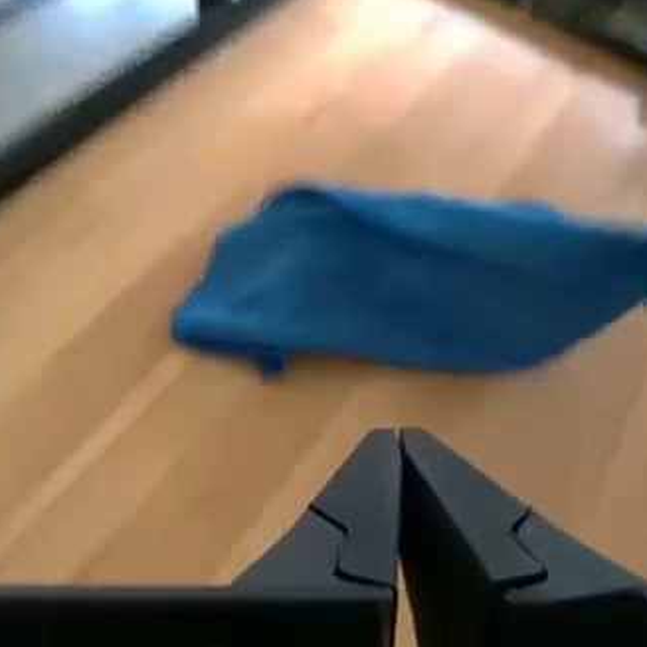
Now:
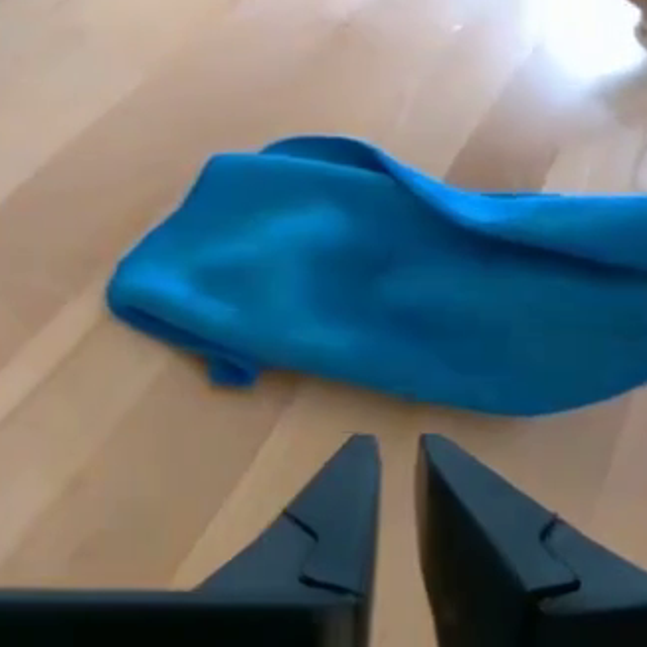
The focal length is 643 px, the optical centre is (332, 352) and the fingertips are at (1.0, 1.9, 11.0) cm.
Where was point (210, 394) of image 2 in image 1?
[259, 386]
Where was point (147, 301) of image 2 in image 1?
[201, 327]
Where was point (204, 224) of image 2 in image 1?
[229, 272]
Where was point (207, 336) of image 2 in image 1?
[253, 346]
